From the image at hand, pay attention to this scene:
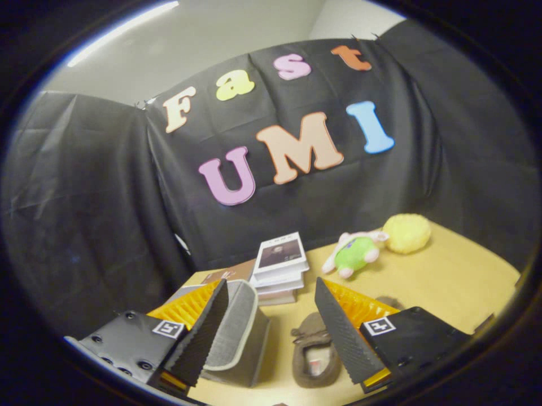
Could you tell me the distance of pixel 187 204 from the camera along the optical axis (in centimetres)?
103.3

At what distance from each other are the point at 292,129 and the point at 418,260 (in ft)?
2.730

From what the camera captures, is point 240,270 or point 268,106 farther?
point 268,106

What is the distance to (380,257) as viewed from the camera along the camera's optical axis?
521mm

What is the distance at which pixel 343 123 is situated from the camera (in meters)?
0.793

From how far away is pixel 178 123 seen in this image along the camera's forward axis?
0.933m

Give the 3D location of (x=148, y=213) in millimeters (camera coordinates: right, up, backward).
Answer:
(-694, -63, -880)

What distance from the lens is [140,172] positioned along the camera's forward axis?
2.889ft

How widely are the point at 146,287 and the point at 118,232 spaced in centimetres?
33.9

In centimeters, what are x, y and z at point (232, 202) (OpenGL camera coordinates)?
(-20.5, 0.3, -98.2)

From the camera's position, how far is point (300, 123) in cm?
83.3

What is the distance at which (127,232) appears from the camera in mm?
699

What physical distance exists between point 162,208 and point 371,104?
1356 mm

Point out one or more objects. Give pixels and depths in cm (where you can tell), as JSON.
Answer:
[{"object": "brown shoe", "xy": [315, 355]}, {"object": "green plush toy", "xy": [355, 254], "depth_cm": 48.6}, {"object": "tan table", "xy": [446, 282]}, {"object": "grey storage box", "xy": [240, 332]}, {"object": "fluffy yellow ball", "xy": [406, 232], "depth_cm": 46.7}]

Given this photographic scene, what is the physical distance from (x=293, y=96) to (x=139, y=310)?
1.422 m

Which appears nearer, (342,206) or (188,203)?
(342,206)

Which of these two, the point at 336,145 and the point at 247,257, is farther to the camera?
the point at 247,257

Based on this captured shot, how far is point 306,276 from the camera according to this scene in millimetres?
584
